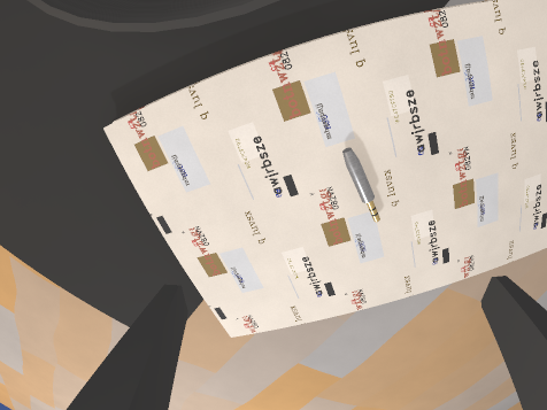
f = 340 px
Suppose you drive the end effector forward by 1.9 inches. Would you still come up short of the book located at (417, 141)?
Yes.
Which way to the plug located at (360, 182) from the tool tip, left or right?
Confirmed: right.
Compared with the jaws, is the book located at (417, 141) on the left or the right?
Right, judging by the image.
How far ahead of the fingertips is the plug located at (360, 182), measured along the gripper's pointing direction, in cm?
Looks like 7.7 centimetres.
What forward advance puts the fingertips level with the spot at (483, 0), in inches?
Approx. 3.7 inches.
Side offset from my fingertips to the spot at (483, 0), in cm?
7.9 centimetres right.
